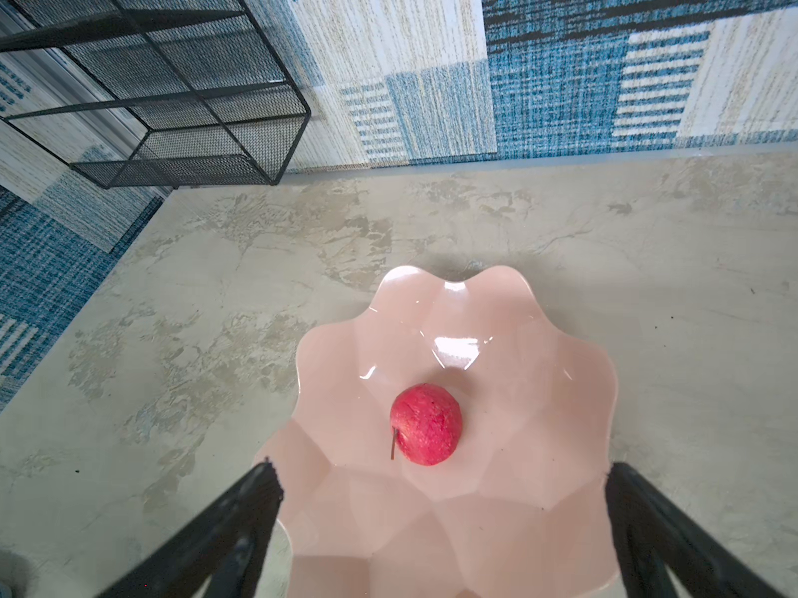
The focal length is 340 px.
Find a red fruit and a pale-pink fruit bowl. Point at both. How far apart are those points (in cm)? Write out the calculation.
Red fruit: at (425, 409), depth: about 24.1 cm
Pale-pink fruit bowl: at (492, 524), depth: about 22.9 cm
Offset in the image plane: about 8.3 cm
Depth offset = 24.1 - 22.9 = 1.2 cm
Straight-line distance = sqrt(offset in the image plane^2 + depth offset^2) = sqrt(8.3^2 + 1.2^2) = 8.4 cm
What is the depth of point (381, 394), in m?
0.299
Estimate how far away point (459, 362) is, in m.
0.299
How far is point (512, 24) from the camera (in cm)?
34.4
